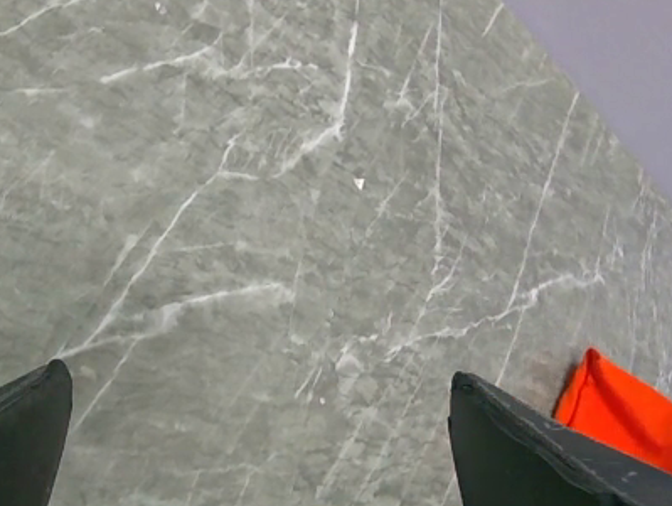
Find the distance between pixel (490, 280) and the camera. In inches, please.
Around 22.7 inches.
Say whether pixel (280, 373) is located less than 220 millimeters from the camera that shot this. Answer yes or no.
no
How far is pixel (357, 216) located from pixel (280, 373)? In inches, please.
Best guess: 5.2 inches.
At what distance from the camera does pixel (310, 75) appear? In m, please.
The depth is 0.467 meters.
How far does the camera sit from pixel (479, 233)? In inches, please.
Roughly 22.7 inches.
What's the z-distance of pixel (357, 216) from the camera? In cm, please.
I'd say 47.4 centimeters.
